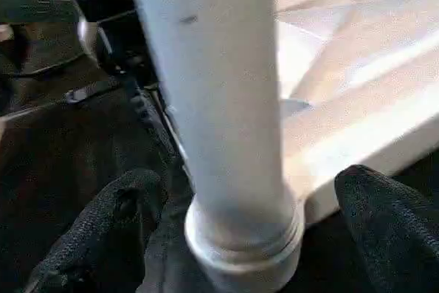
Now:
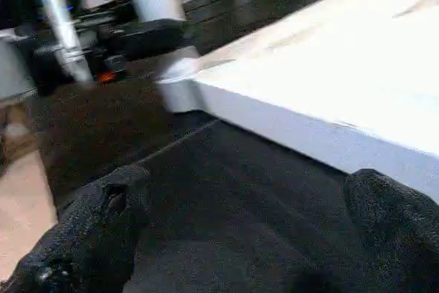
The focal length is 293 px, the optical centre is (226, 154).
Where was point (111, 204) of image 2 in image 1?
on the gripper
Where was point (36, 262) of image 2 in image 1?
on the gripper
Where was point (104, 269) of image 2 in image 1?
on the gripper
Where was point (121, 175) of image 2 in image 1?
on the gripper
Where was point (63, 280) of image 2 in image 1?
on the gripper
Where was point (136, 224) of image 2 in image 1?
on the gripper
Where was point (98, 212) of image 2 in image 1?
on the gripper
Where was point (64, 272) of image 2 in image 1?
on the gripper
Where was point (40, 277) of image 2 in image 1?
on the gripper
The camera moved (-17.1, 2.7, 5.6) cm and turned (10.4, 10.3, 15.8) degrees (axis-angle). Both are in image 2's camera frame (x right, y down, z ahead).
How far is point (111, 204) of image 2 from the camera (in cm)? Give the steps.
In image 1: it moves with the camera, so can't triangulate
Estimated depth ≈ 7.1 cm
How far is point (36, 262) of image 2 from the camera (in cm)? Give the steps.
In image 1: it moves with the camera, so can't triangulate
Estimated depth ≈ 5.5 cm
